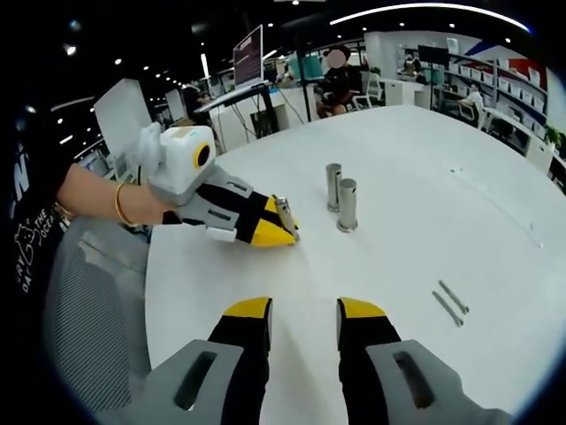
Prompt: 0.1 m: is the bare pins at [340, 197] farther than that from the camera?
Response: yes

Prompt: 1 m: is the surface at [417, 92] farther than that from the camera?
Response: yes

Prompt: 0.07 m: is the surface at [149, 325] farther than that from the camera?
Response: yes

